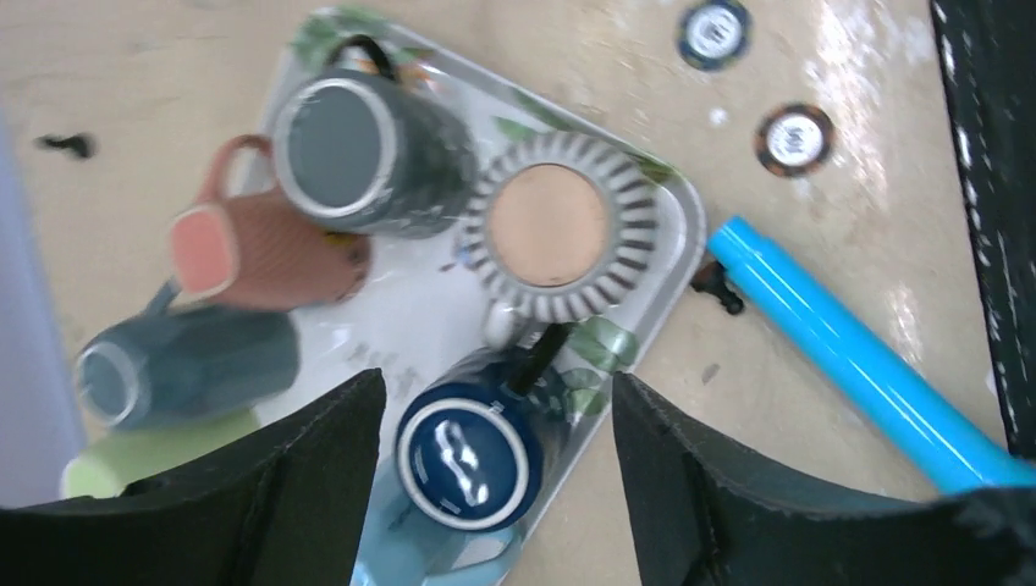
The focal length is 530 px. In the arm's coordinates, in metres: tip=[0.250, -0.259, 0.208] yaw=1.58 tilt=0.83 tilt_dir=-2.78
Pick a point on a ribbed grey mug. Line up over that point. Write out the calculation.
Ribbed grey mug: pixel (550, 225)
Spot straight below the gripper: (617, 315)
Offset right in the image: about -0.019 m
Offset up in the image: about 0.050 m
Image right, in the arm's axes = (cos(yaw), sin(yaw)) = (cos(1.58), sin(1.58)) = (-0.009, 1.000)
Image up, in the arm's axes = (-sin(yaw), cos(yaw)) = (-1.000, -0.009)
Move = offset right * image right + offset up * image up = -0.019 * (-0.009, 1.000) + 0.050 * (-1.000, -0.009) = (-0.050, -0.019) m
Target = tip + move = (0.250, -0.259) + (-0.050, -0.019) = (0.200, -0.278) m
Distance to move = sqrt((-0.050)^2 + (-0.019)^2) = 0.053 m
Lined up before the move (within 0.02 m)? 0.053 >= 0.02, so no
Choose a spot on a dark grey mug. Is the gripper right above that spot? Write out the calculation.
Dark grey mug: pixel (356, 151)
Spot straight below the gripper: (617, 315)
Offset right in the image: about -0.117 m
Offset up in the image: about 0.088 m
Image right, in the arm's axes = (cos(yaw), sin(yaw)) = (cos(1.58), sin(1.58)) = (-0.009, 1.000)
Image up, in the arm's axes = (-sin(yaw), cos(yaw)) = (-1.000, -0.009)
Move = offset right * image right + offset up * image up = -0.117 * (-0.009, 1.000) + 0.088 * (-1.000, -0.009) = (-0.087, -0.118) m
Target = tip + move = (0.250, -0.259) + (-0.087, -0.118) = (0.163, -0.377) m
Distance to move = sqrt((-0.087)^2 + (-0.118)^2) = 0.147 m
Lined up (within 0.02 m)? 0.147 >= 0.02, so no
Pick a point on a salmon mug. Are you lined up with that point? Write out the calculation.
Salmon mug: pixel (263, 250)
Spot straight below the gripper: (617, 315)
Offset right in the image: about -0.178 m
Offset up in the image: about 0.038 m
Image right, in the arm's axes = (cos(yaw), sin(yaw)) = (cos(1.58), sin(1.58)) = (-0.009, 1.000)
Image up, in the arm's axes = (-sin(yaw), cos(yaw)) = (-1.000, -0.009)
Move = offset right * image right + offset up * image up = -0.178 * (-0.009, 1.000) + 0.038 * (-1.000, -0.009) = (-0.036, -0.178) m
Target = tip + move = (0.250, -0.259) + (-0.036, -0.178) = (0.214, -0.437) m
Distance to move = sqrt((-0.036)^2 + (-0.178)^2) = 0.182 m
Lined up (within 0.02 m)? 0.182 >= 0.02, so no
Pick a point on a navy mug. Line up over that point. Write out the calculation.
Navy mug: pixel (470, 455)
Spot straight below the gripper: (617, 315)
Offset right in the image: about -0.058 m
Offset up in the image: about -0.065 m
Image right, in the arm's axes = (cos(yaw), sin(yaw)) = (cos(1.58), sin(1.58)) = (-0.009, 1.000)
Image up, in the arm's axes = (-sin(yaw), cos(yaw)) = (-1.000, -0.009)
Move = offset right * image right + offset up * image up = -0.058 * (-0.009, 1.000) + (-0.065) * (-1.000, -0.009) = (0.066, -0.057) m
Target = tip + move = (0.250, -0.259) + (0.066, -0.057) = (0.316, -0.316) m
Distance to move = sqrt(0.066^2 + (-0.057)^2) = 0.087 m
Lined up before the move (within 0.02 m)? 0.087 >= 0.02, so no
